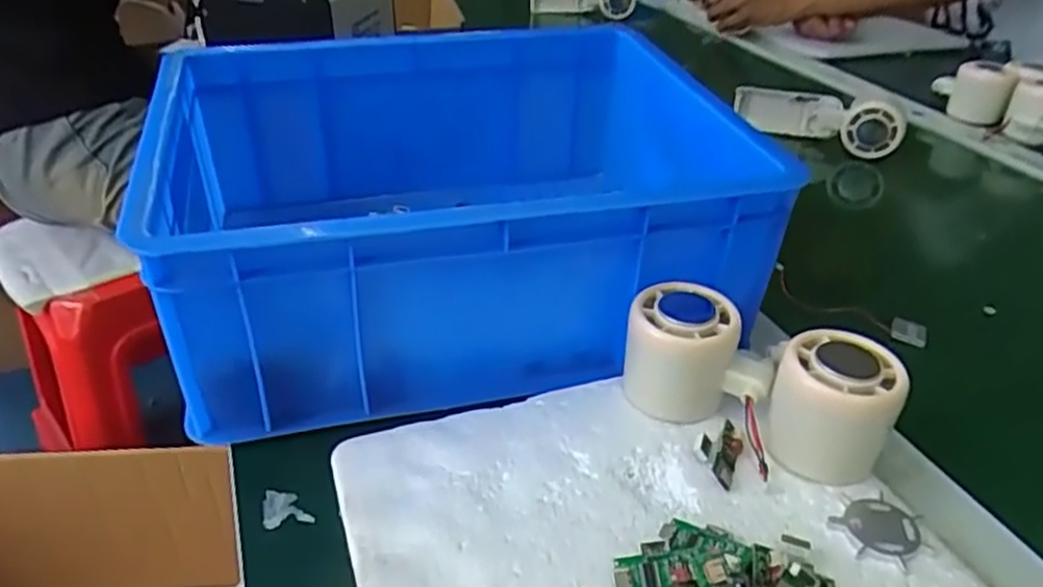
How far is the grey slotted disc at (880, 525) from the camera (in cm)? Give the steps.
Endpoints: (831, 516), (906, 572)
Actual span: about 4.2 cm
Apparent span = sqrt((906 - 831)^2 + (572 - 516)^2) = 94 px
Focal length: about 750 px
Depth = focal length * actual span / apparent span = 750 * 4.2 / 94 = 33.5 cm
